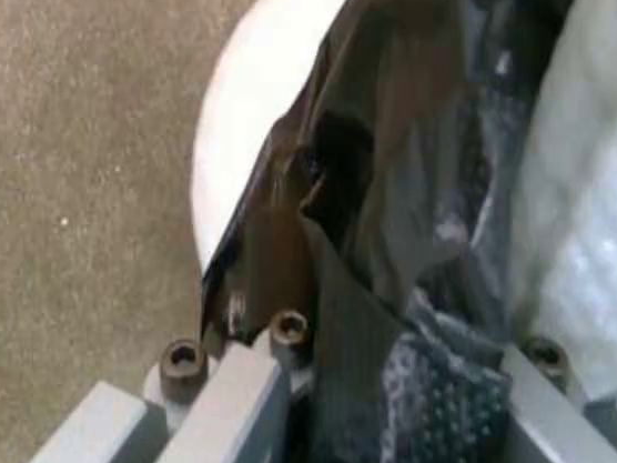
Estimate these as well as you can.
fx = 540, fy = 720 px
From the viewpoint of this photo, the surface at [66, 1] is 14.9 inches away.
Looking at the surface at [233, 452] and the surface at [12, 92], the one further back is the surface at [12, 92].
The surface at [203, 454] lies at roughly 2.8 inches from the camera.
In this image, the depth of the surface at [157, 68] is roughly 16.2 inches.
